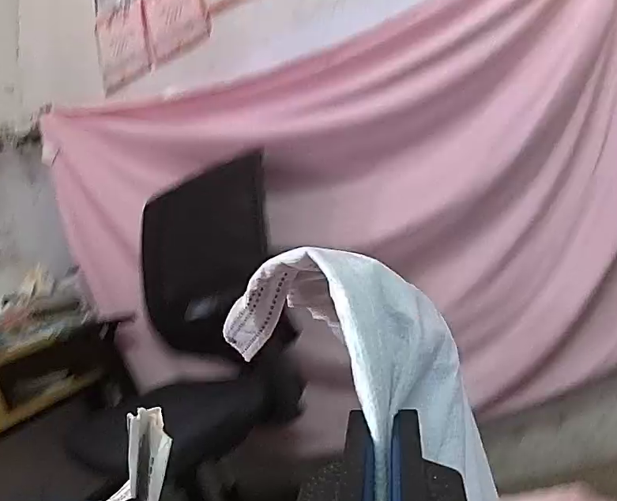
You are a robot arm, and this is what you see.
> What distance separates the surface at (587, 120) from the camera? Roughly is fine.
about 936 mm
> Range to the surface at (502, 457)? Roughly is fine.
about 1108 mm
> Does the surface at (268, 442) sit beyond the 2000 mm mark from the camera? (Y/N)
N
